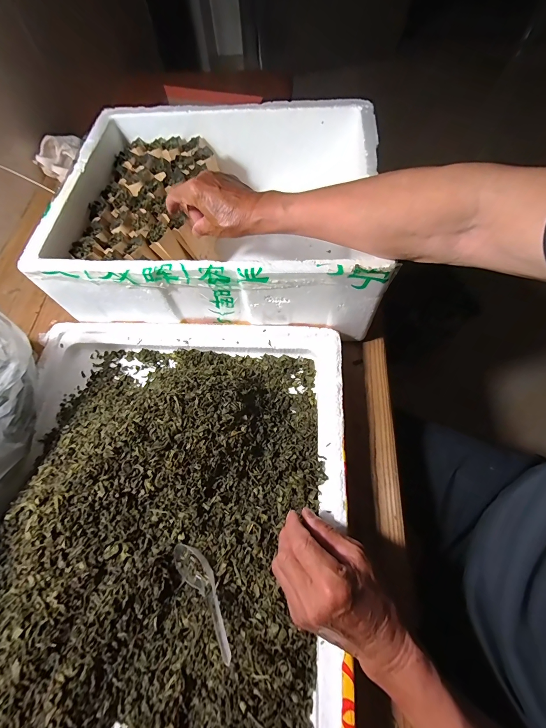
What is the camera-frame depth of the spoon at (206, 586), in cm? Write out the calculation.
Edges: (175, 546), (231, 657)
Actual size parallel to the image plane ~ 12.4 cm
Size in pixels = sqrt((231 - 175)**2 + (657 - 546)**2) = 124 px
Focal length ~ 300 px
Depth = focal length * actual size / size in pixels = 300 * 12.4 / 124 = 30.0 cm
